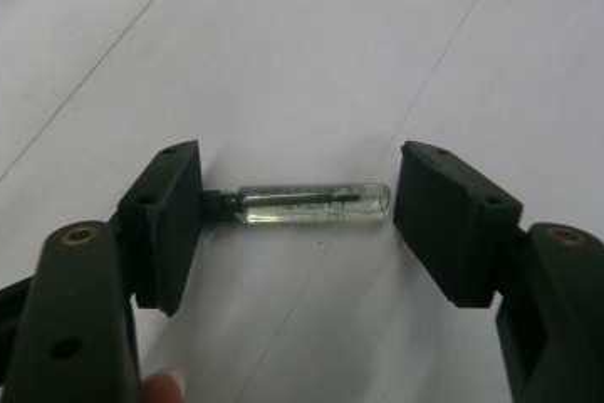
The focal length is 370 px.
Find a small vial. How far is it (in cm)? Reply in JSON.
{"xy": [343, 202], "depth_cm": 10.1}
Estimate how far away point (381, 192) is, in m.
0.10
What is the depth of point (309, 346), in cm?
9.9
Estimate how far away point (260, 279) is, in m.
0.10
